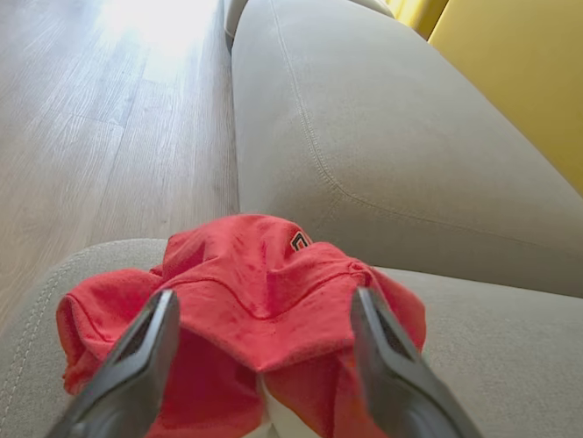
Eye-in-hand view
What's the camera depth reading for the spot at pixel (367, 328)? Reply in plain English.
Answer: Along the camera's viewing axis, the spot at pixel (367, 328) is 3.8 inches out.
Give me the range from the camera to the spot at pixel (321, 293). Reply in plain English.
Answer: The spot at pixel (321, 293) appears at a camera distance of 7.5 inches.
What is the distance between the camera and the spot at pixel (286, 63)? Reply in plain English.
Answer: The camera is separated from the spot at pixel (286, 63) by 35.2 inches.
Give me the depth of the shorts at (244, 259). Reply in plain English.
Answer: The shorts at (244, 259) has a depth from the camera of 8.4 inches.
From the shorts at (244, 259), how far is the spot at pixel (258, 25)? Reply in plain English.
Answer: Going straight from the shorts at (244, 259) to the spot at pixel (258, 25) covers 44.5 inches.
What's the as-the-crow-flies distance from the spot at pixel (367, 328) to the spot at pixel (282, 399)? Reply in plain English.
Answer: The straight-line distance between the spot at pixel (367, 328) and the spot at pixel (282, 399) is 4.1 inches.
